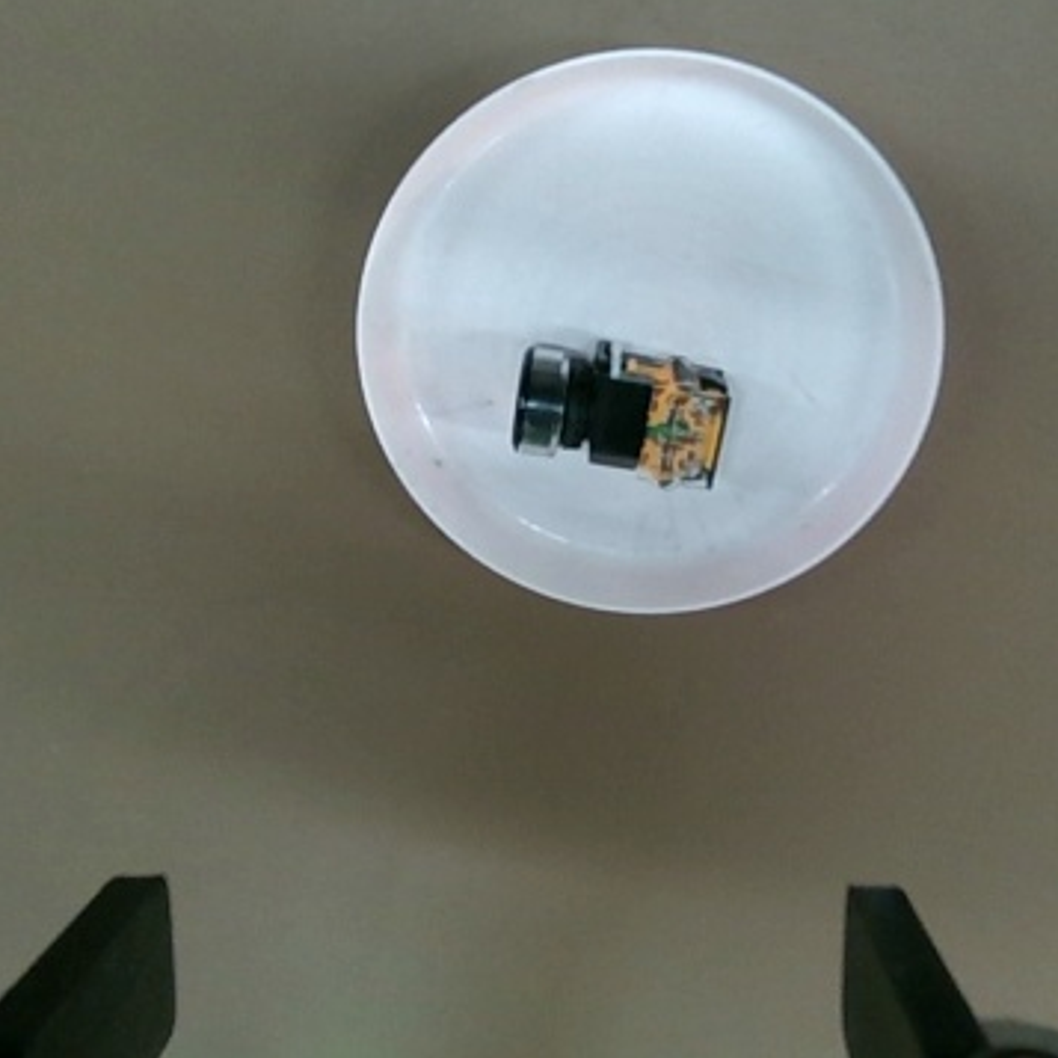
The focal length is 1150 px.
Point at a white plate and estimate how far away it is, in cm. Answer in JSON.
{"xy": [662, 203], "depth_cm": 35.9}
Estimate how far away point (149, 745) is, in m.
0.462
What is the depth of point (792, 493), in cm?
39.4
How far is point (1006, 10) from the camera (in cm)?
33.3
